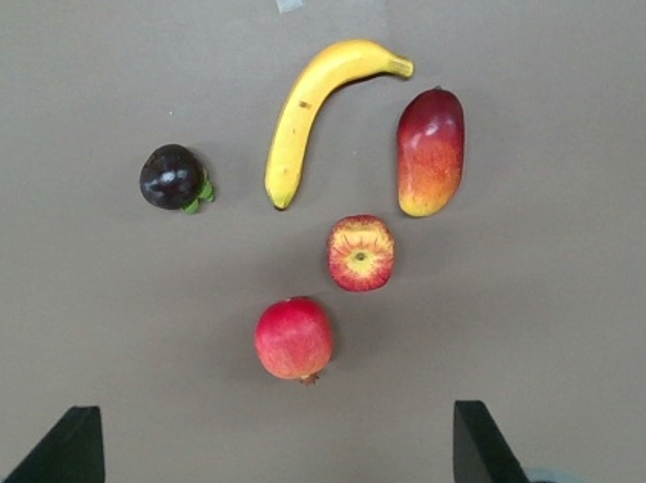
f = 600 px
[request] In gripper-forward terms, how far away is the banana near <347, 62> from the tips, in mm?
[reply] ~403 mm
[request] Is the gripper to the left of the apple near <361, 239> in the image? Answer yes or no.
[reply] yes
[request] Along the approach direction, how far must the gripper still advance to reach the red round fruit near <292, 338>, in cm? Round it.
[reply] ~39 cm
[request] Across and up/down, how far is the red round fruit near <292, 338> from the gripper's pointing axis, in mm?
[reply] left by 16 mm, then down by 110 mm
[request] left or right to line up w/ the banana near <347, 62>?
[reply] right
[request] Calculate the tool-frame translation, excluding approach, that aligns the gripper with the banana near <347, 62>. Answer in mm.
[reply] right by 36 mm, then up by 148 mm
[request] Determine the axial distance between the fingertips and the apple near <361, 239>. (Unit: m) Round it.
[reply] ~0.39 m
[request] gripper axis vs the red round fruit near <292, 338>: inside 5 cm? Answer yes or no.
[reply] no
